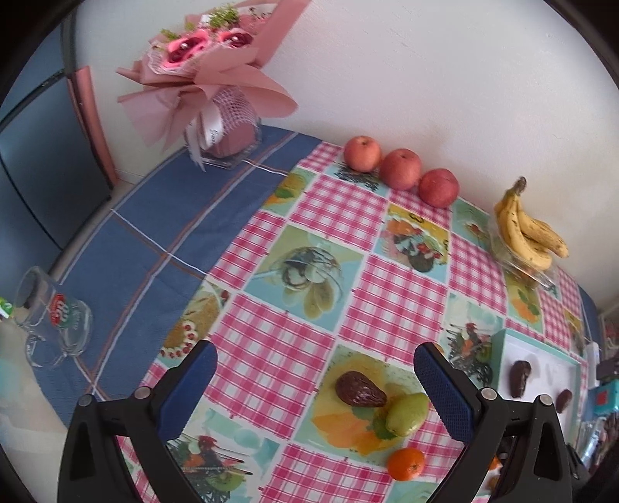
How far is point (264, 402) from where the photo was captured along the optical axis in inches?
8.19

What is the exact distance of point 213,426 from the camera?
0.611 ft

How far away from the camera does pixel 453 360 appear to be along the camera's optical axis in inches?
9.68

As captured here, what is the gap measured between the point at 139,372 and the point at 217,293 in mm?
137

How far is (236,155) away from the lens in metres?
0.390

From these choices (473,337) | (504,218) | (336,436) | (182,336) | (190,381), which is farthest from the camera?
(504,218)

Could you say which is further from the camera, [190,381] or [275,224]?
[275,224]

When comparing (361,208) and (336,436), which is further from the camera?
(361,208)

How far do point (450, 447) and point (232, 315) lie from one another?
0.997 feet

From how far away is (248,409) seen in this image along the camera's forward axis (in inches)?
7.94

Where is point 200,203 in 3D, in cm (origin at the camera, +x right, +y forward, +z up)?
(-17.8, 33.4, 10.9)

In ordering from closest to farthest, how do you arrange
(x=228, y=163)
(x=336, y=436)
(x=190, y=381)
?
(x=190, y=381), (x=336, y=436), (x=228, y=163)

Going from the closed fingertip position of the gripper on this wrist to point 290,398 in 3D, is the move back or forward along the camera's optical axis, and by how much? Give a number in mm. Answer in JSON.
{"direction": "forward", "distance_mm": 83}

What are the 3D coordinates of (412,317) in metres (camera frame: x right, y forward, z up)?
(0.123, 0.272, -0.056)

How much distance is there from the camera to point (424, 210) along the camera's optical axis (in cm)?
37.9

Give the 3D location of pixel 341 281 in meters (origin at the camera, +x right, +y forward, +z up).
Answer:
(0.034, 0.288, -0.011)

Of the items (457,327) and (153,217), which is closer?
(457,327)

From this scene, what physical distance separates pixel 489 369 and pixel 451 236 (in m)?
0.223

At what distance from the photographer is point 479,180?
37.2 cm

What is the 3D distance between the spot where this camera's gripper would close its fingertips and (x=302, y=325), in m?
0.127

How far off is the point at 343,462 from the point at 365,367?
107 millimetres

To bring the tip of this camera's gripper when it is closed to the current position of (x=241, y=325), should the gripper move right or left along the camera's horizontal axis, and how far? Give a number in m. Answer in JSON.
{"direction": "left", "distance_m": 0.078}

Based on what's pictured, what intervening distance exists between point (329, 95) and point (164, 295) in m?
0.458

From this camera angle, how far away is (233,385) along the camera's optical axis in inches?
8.39

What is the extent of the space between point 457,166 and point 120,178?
5.199 feet

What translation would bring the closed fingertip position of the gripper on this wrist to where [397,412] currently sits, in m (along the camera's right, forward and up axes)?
(0.081, 0.058, -0.099)

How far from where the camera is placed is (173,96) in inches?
9.06
